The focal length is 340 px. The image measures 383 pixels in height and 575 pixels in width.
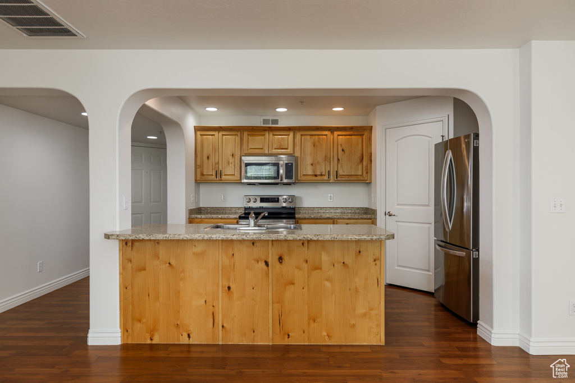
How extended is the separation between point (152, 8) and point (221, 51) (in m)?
0.74

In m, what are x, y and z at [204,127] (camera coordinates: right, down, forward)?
(-1.22, -0.94, 5.06)

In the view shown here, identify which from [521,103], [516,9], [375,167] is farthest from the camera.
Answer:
[375,167]

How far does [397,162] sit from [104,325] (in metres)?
3.69

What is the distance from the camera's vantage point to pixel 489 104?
277 cm

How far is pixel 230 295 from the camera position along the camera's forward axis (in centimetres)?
278

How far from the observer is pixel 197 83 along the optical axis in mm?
2803

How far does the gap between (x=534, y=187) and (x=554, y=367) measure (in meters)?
1.28

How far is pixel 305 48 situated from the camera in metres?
2.75

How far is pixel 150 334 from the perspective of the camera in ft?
9.16

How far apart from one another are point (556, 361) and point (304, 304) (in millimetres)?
1858

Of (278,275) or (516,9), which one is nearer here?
(516,9)

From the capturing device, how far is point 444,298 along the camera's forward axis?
11.9ft

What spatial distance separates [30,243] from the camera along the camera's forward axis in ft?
13.7

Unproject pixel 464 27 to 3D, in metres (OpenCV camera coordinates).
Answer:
(1.22, -1.13, 2.37)

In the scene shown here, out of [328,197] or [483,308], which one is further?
[328,197]

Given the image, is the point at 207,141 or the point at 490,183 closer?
the point at 490,183

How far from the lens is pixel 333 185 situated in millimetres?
5402

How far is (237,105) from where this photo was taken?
4.67 meters

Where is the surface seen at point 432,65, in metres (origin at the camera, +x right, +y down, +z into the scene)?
(1.16, -1.01, 2.77)

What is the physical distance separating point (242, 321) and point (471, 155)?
2.46 metres

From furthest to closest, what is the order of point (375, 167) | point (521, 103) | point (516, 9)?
point (375, 167) > point (521, 103) > point (516, 9)

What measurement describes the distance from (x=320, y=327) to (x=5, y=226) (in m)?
3.64
